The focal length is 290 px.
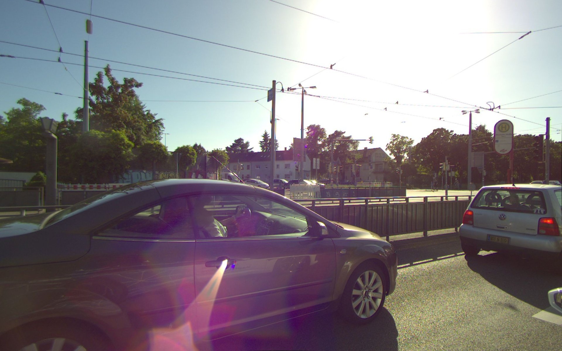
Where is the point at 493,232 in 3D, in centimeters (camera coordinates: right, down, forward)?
(381, 96, 522)

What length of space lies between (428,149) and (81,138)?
67.1m

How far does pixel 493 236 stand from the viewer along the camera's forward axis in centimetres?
519

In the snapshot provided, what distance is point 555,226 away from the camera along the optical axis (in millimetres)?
4689

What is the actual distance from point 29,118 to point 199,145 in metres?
20.9

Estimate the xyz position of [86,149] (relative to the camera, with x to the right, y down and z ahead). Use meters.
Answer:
(-12.97, -1.80, 18.98)

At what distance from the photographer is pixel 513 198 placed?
588cm

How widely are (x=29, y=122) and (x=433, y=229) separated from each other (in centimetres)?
4425

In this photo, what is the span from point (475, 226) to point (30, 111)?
47.3 metres

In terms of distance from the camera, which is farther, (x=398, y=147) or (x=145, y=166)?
(x=398, y=147)

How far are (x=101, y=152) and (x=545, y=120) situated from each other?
24.4m

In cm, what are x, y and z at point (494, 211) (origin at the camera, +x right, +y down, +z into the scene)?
(389, 60, 531)

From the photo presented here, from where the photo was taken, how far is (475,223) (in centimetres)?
558

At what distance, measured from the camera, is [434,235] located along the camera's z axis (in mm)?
7101

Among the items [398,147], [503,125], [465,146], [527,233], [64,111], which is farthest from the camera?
[398,147]

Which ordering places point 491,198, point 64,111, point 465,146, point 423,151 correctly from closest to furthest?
point 491,198 < point 64,111 < point 465,146 < point 423,151

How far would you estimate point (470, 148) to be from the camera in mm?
58996

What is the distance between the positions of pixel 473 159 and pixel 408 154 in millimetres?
18245

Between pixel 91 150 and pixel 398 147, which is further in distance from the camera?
pixel 398 147

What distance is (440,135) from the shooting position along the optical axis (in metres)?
67.0

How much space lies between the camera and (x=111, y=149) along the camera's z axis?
1992cm

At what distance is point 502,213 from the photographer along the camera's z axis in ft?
17.1
